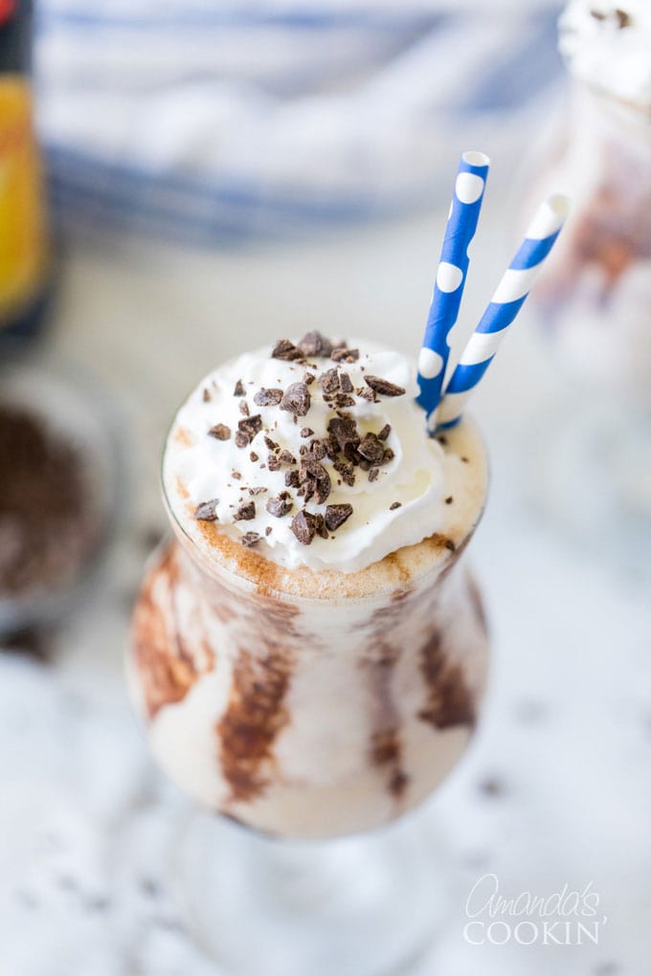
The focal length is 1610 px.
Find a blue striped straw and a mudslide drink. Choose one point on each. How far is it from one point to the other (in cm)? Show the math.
Blue striped straw: pixel (450, 277), depth ≈ 35.6 cm
Mudslide drink: pixel (312, 590), depth ≈ 36.1 cm
Offset in the image plane ≈ 7.6 cm
Depth offset = 36.1 − 35.6 = 0.5 cm
Distance = √(offset in the image plane² + depth offset²) = √(7.6² + 0.5²) = 7.6 cm
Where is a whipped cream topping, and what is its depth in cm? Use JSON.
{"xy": [309, 456], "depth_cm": 36.7}
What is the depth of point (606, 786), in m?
0.519
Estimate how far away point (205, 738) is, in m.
0.412
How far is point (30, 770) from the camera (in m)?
0.508
